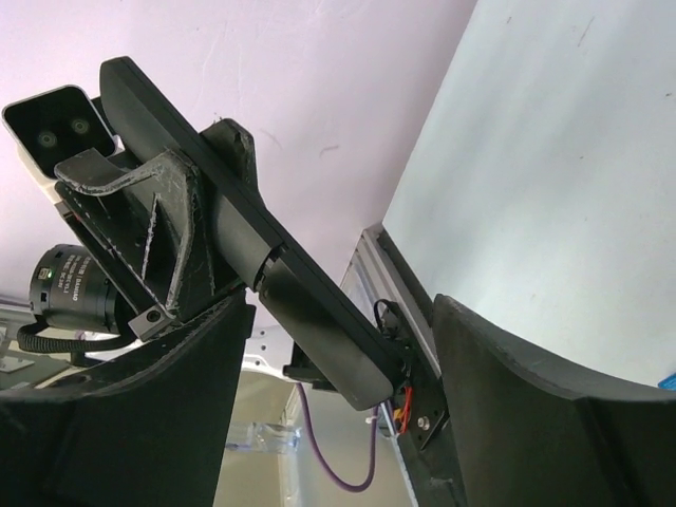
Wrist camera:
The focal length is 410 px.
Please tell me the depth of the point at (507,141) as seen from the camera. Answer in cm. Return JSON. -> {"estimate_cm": 44.2}
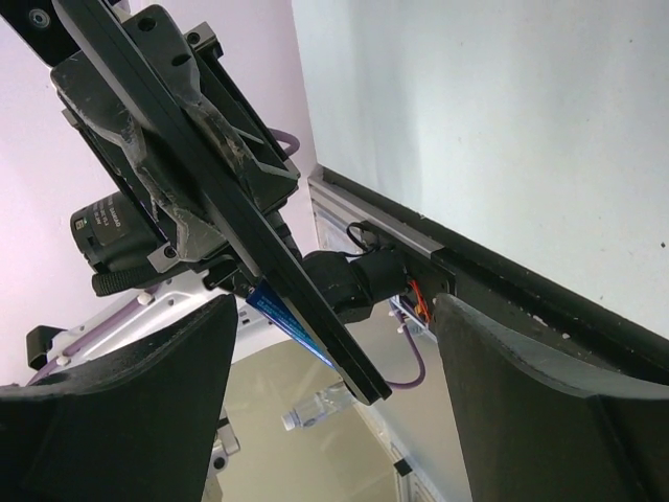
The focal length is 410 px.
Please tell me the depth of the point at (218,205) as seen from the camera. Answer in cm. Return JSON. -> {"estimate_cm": 11.9}
